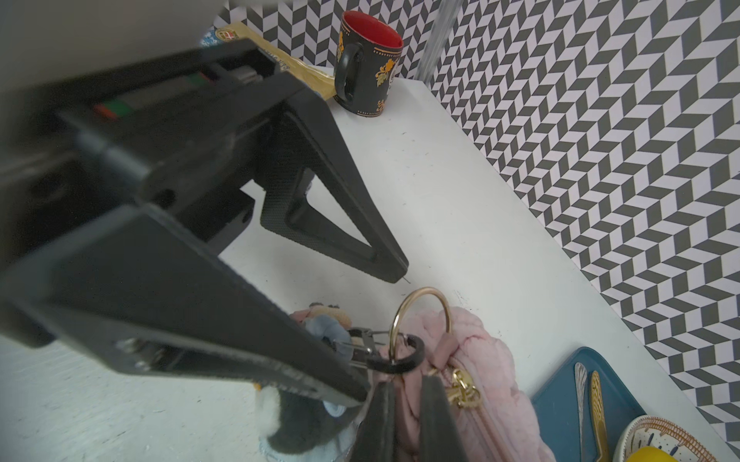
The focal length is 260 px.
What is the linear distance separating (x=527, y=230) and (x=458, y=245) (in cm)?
18.8

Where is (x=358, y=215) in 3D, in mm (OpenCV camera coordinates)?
(-10, -9, 106)

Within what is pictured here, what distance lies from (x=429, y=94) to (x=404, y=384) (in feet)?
2.328

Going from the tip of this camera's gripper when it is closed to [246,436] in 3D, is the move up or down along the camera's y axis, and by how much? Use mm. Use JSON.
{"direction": "down", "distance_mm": 85}

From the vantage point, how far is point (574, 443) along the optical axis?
0.923 ft

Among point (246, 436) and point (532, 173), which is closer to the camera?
point (246, 436)

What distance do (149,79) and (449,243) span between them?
367 mm

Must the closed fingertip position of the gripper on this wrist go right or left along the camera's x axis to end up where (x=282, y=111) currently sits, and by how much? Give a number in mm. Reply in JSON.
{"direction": "left", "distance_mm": 36}

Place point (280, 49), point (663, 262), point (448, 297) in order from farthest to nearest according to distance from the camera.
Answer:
point (280, 49), point (663, 262), point (448, 297)

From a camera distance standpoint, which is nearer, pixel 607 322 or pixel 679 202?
pixel 679 202

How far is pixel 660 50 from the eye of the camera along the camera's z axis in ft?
1.148

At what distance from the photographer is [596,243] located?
0.449 m

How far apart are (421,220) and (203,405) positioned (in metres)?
0.315

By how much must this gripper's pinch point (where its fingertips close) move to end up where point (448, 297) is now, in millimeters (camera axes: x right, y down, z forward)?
(85, 20, 239)

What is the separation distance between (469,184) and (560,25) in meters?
0.276

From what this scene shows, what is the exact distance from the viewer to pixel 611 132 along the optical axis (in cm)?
40.6

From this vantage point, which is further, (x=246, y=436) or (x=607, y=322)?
(x=607, y=322)

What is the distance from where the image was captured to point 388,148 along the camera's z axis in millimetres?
469

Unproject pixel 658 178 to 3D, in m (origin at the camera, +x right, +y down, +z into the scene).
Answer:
(0.399, -0.082, 0.374)

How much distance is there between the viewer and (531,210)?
52.4cm

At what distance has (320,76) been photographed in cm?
43.8

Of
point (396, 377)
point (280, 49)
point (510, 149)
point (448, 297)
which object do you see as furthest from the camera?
point (510, 149)

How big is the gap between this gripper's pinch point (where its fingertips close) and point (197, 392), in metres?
0.180

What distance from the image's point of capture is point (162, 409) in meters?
0.182

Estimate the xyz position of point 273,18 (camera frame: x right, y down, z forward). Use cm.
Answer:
(-18.9, -35.3, 44.3)

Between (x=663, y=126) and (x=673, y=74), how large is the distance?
0.199 feet

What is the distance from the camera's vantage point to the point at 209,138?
67 millimetres
